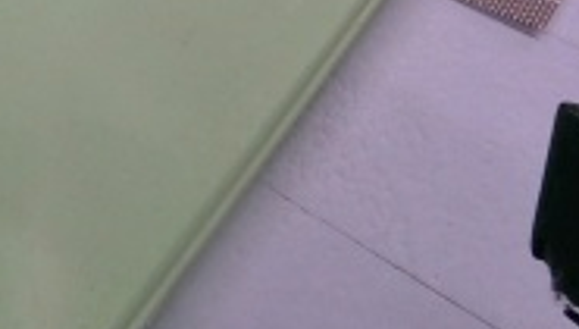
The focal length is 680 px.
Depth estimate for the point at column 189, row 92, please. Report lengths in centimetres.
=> 20.4 centimetres.
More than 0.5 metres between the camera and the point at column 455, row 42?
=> No.
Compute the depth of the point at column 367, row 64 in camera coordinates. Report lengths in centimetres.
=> 21.6 centimetres.
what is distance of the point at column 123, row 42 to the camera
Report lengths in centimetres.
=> 21.0 centimetres.
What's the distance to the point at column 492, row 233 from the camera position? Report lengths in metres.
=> 0.196 metres.
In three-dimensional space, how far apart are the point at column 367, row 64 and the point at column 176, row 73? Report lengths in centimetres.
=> 5.9 centimetres.
